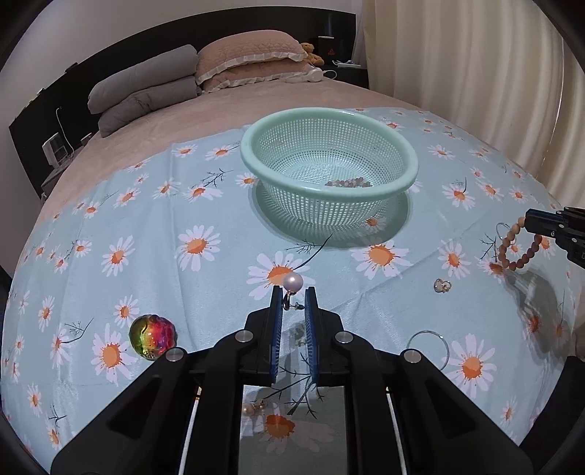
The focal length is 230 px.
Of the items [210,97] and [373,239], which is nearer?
[373,239]

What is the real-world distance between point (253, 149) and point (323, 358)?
0.227 metres

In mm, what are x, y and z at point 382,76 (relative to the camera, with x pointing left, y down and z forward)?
(-646, -1148, 1196)

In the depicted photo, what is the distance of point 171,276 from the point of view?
210 mm

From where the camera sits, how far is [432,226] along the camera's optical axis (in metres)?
0.246

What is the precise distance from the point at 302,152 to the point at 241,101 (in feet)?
1.825

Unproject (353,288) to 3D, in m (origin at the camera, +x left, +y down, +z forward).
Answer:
(-0.057, 0.046, 0.198)

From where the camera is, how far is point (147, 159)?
1.376 feet

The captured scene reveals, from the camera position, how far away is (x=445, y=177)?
0.316 meters

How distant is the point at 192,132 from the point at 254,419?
2.001 feet

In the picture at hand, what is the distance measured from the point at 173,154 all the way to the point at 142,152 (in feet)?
0.548

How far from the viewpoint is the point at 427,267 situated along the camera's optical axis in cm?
21.0

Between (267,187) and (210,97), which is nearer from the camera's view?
(267,187)

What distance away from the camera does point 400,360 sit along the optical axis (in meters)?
0.062

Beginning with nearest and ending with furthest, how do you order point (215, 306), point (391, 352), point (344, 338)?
point (344, 338) → point (391, 352) → point (215, 306)

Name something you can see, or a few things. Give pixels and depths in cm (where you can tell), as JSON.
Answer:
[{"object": "pearl earring", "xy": [293, 282], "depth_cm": 12.7}, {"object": "mint green mesh basket", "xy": [399, 139]}, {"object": "bracelet", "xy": [517, 244]}, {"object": "iridescent brooch", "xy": [153, 337], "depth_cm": 15.2}]

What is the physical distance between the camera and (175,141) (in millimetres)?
475

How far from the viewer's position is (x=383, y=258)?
218mm
